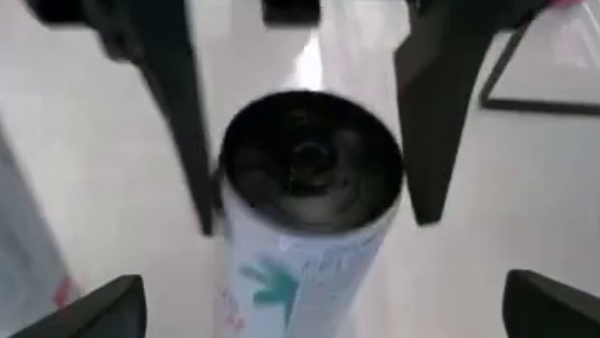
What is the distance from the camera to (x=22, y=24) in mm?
414

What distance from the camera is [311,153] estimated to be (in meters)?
0.156

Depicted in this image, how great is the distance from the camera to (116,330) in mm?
87

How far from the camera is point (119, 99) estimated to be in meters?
0.376

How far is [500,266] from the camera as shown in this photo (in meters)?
0.326

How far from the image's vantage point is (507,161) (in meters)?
0.379

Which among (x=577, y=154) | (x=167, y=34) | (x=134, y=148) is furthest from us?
(x=577, y=154)

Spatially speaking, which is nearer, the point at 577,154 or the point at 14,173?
the point at 14,173

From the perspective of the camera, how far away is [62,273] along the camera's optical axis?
0.244m

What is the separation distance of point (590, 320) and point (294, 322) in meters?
0.111

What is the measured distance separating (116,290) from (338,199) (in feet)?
0.233

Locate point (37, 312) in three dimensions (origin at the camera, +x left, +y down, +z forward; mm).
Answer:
(114, 62, 228)

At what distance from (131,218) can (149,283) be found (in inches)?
1.79

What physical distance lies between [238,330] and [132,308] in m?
0.111

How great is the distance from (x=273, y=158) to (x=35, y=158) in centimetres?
24.4

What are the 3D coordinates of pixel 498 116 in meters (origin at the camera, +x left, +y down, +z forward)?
(-0.145, -0.038, 0.407)

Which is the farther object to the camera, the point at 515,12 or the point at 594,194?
the point at 594,194

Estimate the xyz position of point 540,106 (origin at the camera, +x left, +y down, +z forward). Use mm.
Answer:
(-178, -46, 414)

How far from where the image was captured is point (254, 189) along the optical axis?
14.7 cm

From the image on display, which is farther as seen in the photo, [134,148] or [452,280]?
[134,148]

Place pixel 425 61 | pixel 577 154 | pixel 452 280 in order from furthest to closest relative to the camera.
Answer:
pixel 577 154 → pixel 452 280 → pixel 425 61

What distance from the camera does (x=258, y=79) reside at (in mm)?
404

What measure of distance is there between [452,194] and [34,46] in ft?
1.035
